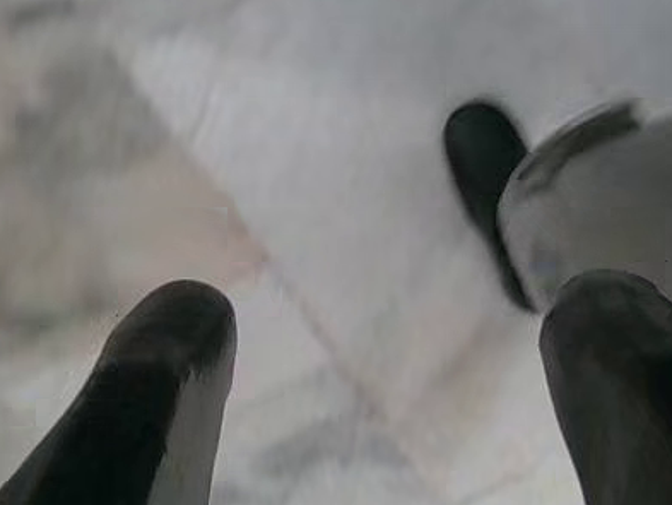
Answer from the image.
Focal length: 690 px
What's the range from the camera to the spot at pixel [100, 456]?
~6.0 cm
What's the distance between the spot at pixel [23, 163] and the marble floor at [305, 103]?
~25.8 cm
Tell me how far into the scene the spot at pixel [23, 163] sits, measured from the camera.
~60.8 cm
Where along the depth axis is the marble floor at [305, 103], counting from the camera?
~58.4 cm
